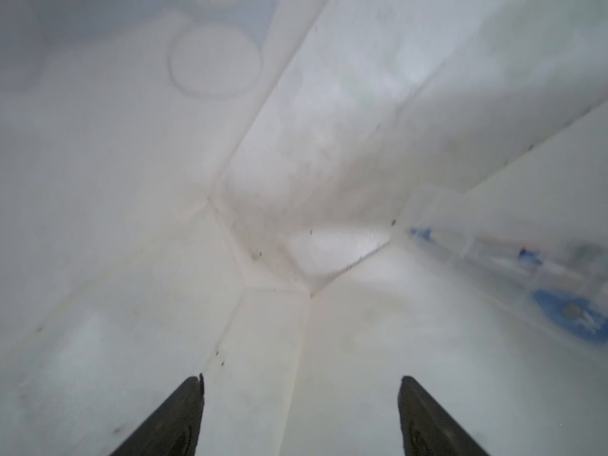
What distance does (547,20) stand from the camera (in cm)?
16.3

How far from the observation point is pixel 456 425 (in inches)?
2.64

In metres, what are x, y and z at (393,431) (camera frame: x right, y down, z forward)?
(0.067, 0.142, 0.187)

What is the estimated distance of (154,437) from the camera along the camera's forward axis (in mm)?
63

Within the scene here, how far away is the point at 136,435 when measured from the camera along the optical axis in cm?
6.3

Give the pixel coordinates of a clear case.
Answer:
(575, 276)

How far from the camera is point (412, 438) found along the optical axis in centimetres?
8.0

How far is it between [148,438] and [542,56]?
25.8 cm

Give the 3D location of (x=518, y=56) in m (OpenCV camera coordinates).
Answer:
(0.137, -0.102, 0.170)

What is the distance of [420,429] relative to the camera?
0.07m

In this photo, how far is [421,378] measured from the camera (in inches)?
7.34

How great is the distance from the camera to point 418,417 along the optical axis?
76mm
